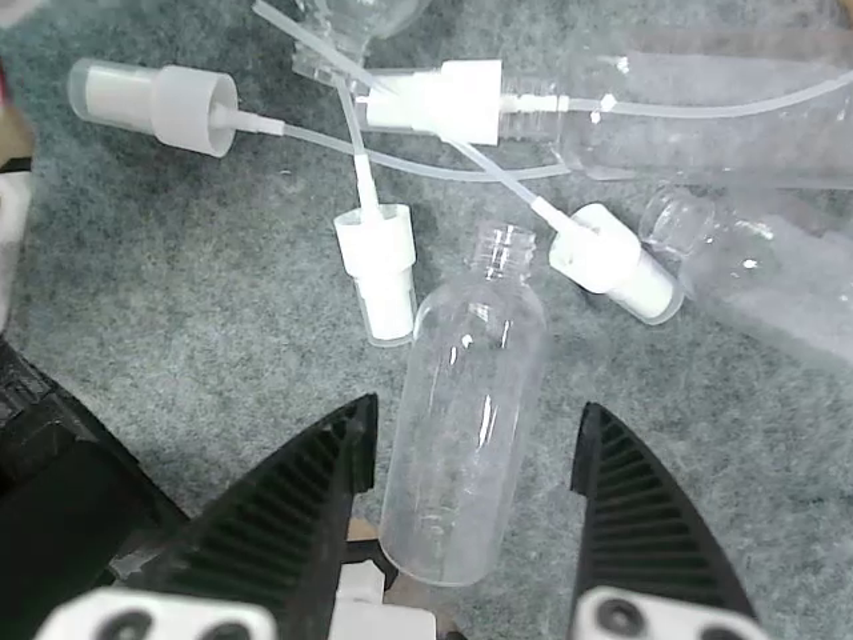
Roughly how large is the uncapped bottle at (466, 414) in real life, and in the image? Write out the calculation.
Real size ≈ 13.1 cm
Edges: (436, 584), (501, 223)
Size in pixels = √((501 - 436)² + (584 - 223)²) = 367 px
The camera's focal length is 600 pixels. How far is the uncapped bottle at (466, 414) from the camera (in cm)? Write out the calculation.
Depth = focal length × real size / size in pixels = 600 × 13.1 / 367 = 21.4 cm
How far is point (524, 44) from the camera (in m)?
0.185
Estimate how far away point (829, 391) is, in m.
0.216
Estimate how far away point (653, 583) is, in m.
0.084
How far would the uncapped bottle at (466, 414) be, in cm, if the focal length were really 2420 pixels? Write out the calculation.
Depth = focal length × real size / size in pixels = 2420 × 13.1 / 367 = 86.4 cm
